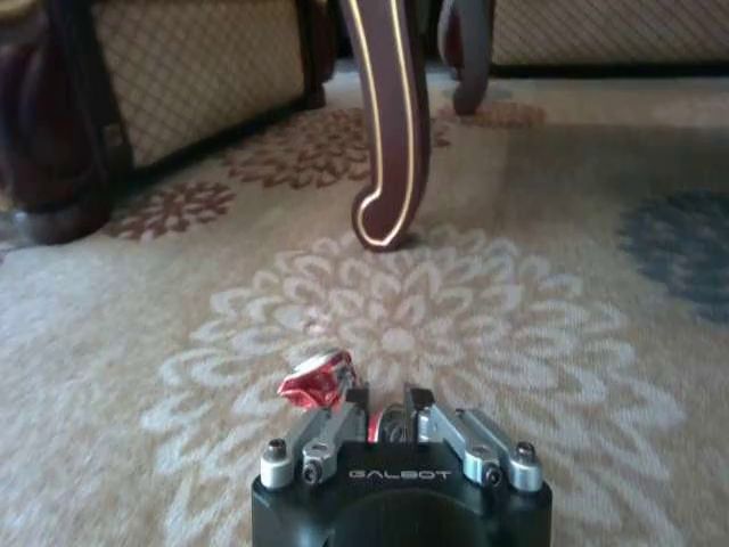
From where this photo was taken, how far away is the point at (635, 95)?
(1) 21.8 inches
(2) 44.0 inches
2
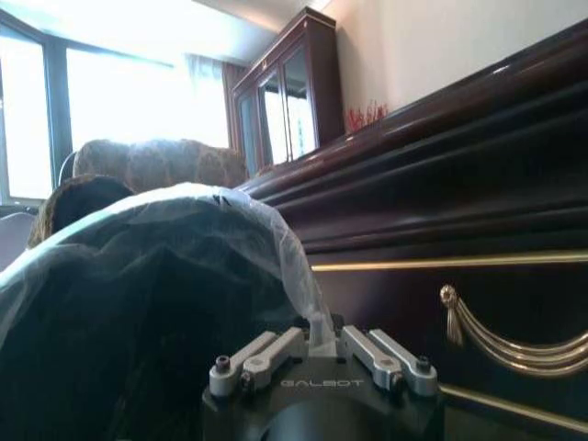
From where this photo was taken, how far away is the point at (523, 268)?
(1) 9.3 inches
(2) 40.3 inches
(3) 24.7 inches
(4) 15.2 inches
1
